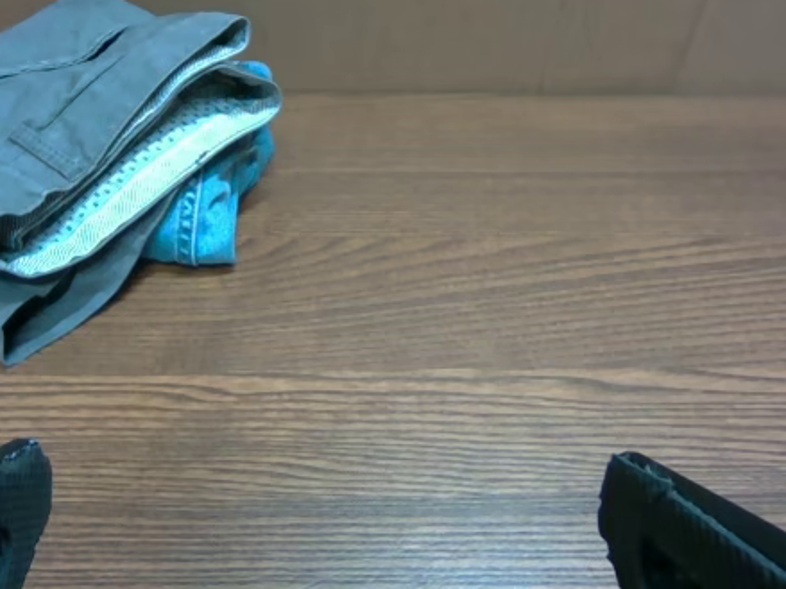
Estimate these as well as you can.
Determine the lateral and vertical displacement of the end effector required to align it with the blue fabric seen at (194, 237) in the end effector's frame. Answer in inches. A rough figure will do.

It's 3 inches to the left and 3 inches down.

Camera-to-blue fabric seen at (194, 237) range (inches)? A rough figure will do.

The depth is 14 inches.

